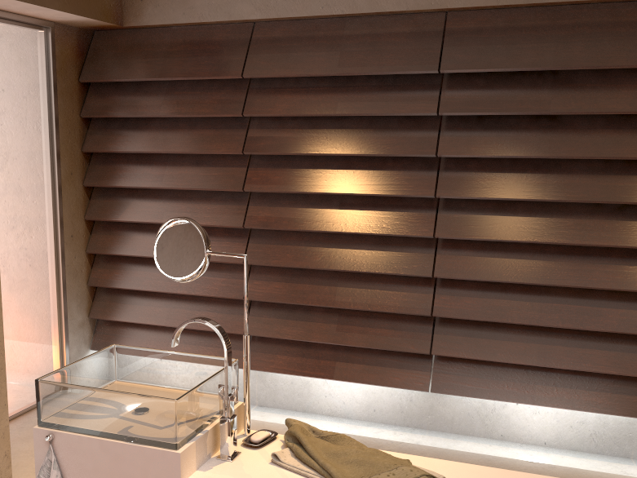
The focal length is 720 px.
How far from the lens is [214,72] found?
367 centimetres

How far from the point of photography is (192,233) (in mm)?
2010

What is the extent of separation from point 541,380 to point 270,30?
7.08ft

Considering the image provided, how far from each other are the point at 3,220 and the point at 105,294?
82cm

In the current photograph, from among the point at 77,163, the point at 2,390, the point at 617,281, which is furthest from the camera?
the point at 77,163

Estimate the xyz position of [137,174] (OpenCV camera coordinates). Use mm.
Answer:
(-986, -349, 3922)

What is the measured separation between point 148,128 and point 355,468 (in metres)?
2.66

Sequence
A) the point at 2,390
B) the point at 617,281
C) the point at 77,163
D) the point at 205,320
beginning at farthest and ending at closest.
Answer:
1. the point at 77,163
2. the point at 617,281
3. the point at 2,390
4. the point at 205,320

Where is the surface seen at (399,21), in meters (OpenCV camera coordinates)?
(0.38, -1.04, 3.46)

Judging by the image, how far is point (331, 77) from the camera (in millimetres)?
3562

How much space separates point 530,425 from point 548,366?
1.33 ft

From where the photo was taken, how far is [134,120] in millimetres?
3954

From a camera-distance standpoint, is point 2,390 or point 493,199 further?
point 493,199

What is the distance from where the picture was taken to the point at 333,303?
3614 millimetres

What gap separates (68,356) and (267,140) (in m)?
1.64

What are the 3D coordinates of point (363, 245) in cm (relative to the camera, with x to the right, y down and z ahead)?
(22, 3, 358)

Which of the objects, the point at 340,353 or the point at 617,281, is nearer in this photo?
the point at 617,281

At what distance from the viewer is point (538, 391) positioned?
11.0ft

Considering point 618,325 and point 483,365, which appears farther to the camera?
point 483,365

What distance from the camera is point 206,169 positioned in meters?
3.80

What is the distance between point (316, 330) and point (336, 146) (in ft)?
3.08

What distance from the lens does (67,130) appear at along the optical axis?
3867mm

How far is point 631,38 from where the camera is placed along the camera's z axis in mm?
3078
